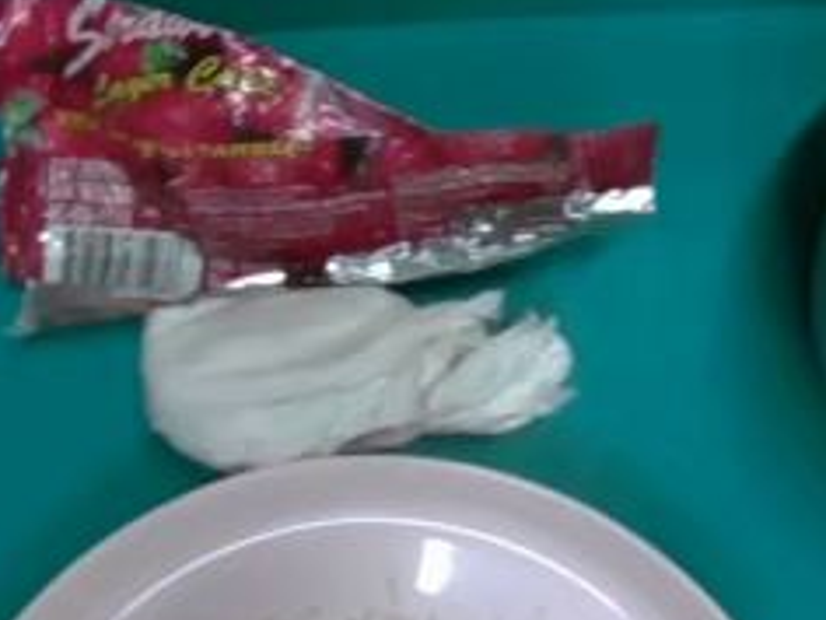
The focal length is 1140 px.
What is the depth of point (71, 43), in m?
0.224
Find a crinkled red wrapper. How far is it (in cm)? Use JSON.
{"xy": [281, 173], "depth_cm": 21.8}
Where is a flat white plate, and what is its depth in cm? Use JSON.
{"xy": [372, 534], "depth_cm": 23.2}
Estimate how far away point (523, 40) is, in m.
0.254
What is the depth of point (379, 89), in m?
0.252
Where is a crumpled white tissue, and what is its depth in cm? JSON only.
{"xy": [351, 376], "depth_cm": 22.0}
